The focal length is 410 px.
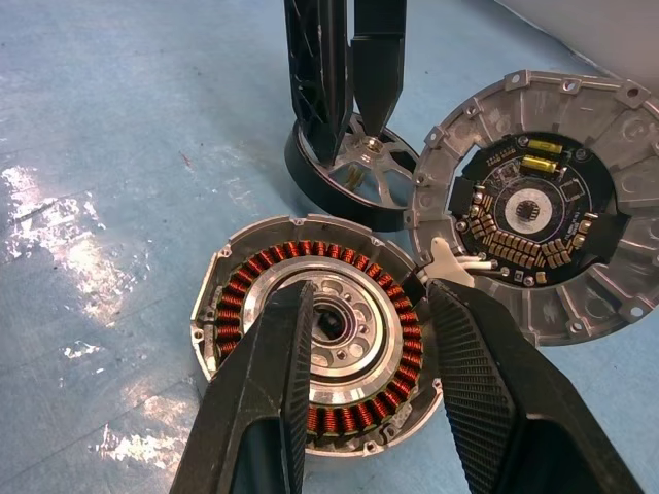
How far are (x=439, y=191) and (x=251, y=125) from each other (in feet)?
0.46

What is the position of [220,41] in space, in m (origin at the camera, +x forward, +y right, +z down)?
(0.310, -0.081, -0.157)

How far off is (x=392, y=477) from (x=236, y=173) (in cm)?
16.5

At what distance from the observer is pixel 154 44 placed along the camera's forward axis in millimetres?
285

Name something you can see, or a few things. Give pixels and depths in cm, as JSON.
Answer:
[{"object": "lid", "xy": [534, 206], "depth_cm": 14.4}, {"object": "motor housing", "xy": [355, 393], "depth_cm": 13.6}]

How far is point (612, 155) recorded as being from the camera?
12.4cm

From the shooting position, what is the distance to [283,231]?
16.9 centimetres

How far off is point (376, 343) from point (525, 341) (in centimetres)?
8.2

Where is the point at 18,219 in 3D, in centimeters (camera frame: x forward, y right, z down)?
(17.6, -13.5, -1.1)

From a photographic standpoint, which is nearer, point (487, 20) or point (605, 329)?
point (605, 329)

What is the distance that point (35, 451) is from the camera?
0.13 metres

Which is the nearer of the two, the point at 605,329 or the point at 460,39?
the point at 605,329

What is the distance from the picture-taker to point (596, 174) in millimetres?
131

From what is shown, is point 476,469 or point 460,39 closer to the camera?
point 476,469

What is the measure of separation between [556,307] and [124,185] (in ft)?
0.65

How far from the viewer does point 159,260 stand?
0.18 meters

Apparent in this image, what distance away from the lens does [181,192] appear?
8.18 inches

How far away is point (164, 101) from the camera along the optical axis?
0.819ft
